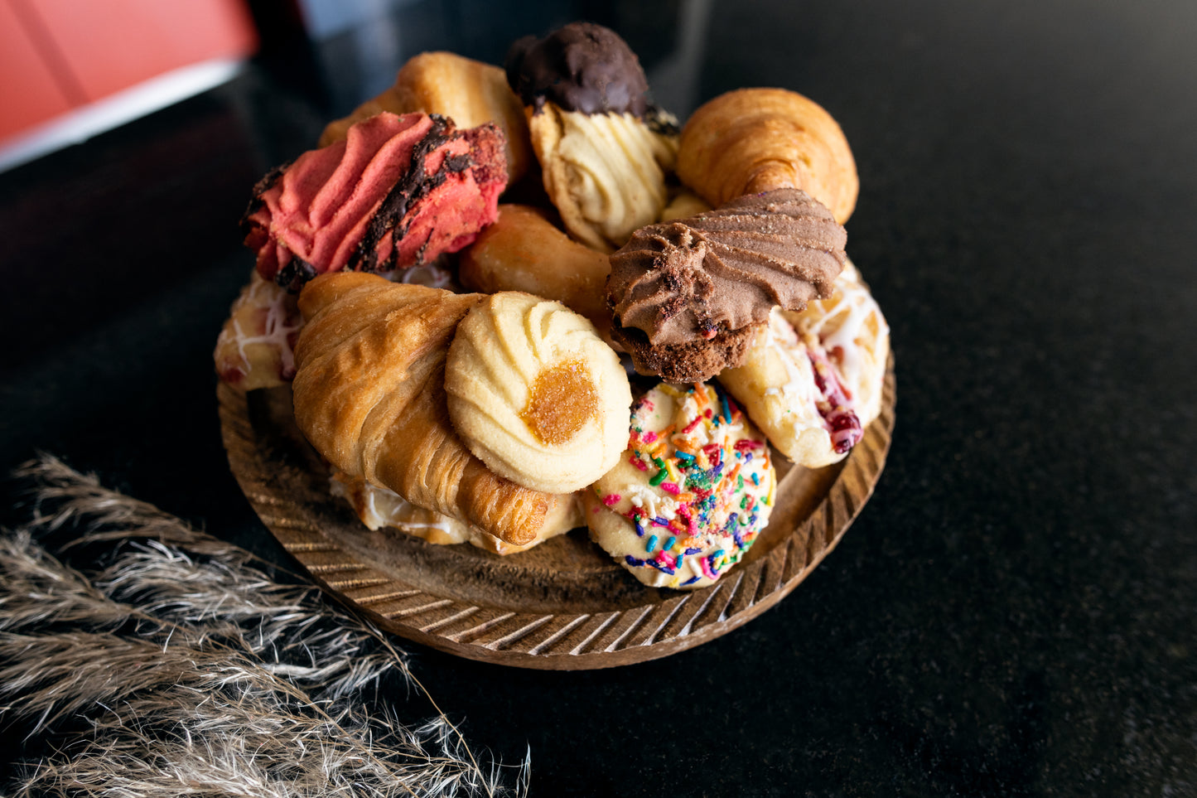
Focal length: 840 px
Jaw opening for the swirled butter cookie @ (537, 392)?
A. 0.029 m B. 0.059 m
B. 0.059 m
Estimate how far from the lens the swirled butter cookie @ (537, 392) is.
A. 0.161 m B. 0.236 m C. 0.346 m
B. 0.236 m
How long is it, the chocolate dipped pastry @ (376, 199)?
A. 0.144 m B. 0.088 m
B. 0.088 m
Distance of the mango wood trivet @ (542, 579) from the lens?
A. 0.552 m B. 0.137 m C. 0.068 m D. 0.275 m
D. 0.275 m
